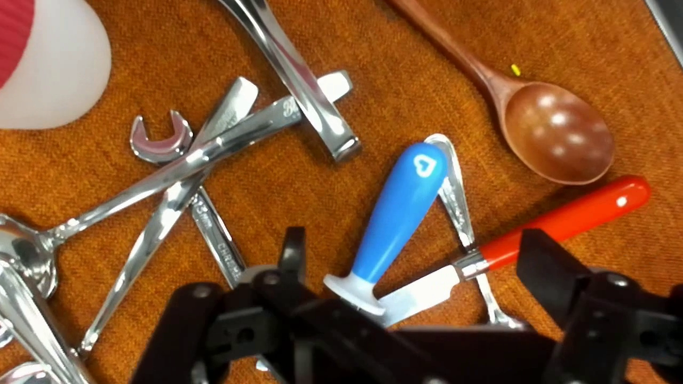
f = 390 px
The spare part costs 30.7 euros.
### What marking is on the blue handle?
A white heart outline

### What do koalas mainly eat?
Koalas mainly eat eucalyptus leaves.

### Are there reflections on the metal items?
Yes, bright highlights reflect off the shiny metal.

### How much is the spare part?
The spare part costs 30.7 euros.

### Compute the depth of the red-handled knife @ [565, 224] in camera coordinates. Reply in plain English.
Somewhere near 8.0 inches.

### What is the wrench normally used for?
It is used for tightening or loosening nuts and bolts.

